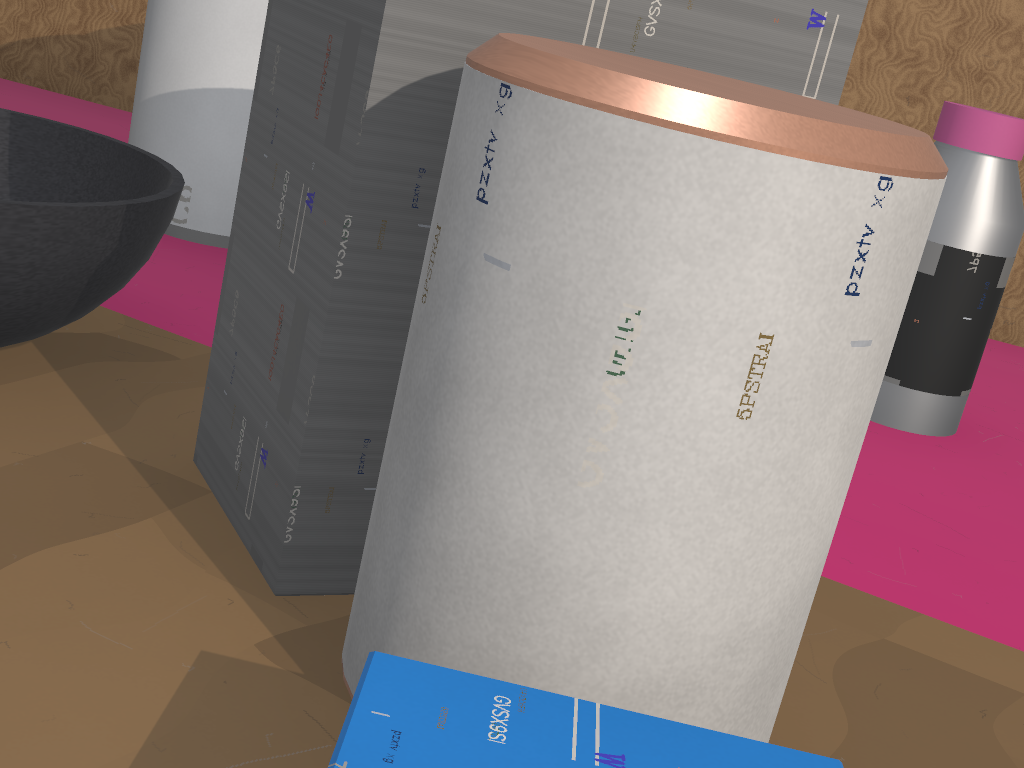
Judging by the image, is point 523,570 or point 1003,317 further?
point 1003,317

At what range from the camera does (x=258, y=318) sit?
27.2 cm

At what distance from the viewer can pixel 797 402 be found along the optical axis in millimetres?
187

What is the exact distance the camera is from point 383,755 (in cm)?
16.2

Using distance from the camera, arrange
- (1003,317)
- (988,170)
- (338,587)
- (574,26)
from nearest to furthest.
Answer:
(574,26) < (338,587) < (988,170) < (1003,317)

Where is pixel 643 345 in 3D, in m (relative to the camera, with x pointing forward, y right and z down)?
(0.181, 0.017, -0.005)

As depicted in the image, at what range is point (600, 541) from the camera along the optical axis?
0.189 m

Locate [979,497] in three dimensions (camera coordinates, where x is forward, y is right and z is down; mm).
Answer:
(417, 142, 35)

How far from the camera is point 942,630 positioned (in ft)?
1.022

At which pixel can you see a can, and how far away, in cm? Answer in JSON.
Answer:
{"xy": [637, 380], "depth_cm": 18.2}

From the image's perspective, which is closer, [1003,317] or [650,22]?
[650,22]

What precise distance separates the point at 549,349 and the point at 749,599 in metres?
0.048

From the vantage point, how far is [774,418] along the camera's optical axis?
0.612 ft

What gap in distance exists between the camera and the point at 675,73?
20.9cm

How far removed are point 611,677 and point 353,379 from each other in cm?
7.9

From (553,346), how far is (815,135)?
0.044 metres

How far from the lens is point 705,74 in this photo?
0.229 meters

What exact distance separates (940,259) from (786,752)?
0.997 feet
